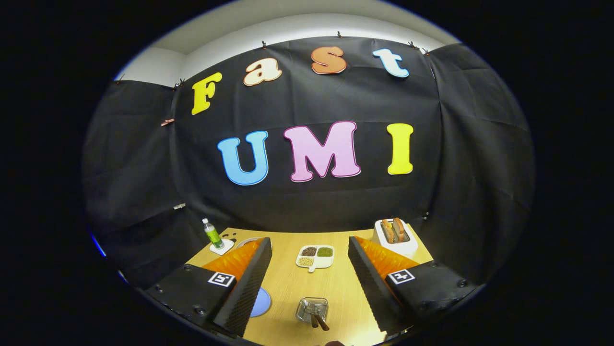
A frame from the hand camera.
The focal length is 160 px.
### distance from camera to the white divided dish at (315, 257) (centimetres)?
59

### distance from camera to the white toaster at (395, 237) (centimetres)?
44

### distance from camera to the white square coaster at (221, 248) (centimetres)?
69

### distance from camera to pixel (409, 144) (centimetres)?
73

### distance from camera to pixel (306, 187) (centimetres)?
83

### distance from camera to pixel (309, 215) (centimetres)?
87

